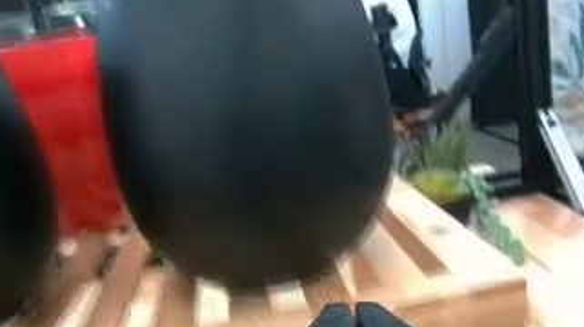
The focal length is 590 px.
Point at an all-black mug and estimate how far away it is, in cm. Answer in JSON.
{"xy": [239, 113], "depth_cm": 18.6}
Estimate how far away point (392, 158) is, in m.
0.220
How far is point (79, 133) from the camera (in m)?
0.334
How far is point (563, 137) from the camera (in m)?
0.760
